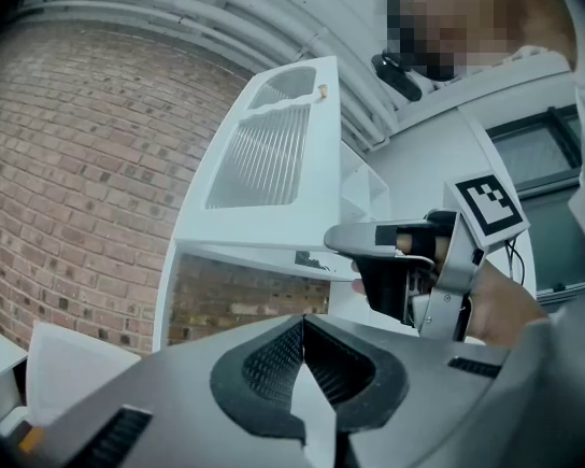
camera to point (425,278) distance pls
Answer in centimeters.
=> 12.3
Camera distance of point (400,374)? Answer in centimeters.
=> 4.0
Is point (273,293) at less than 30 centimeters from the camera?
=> Nope
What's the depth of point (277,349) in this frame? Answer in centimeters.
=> 7.6
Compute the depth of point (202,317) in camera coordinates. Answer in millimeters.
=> 529
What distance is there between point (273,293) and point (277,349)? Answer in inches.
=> 26.7
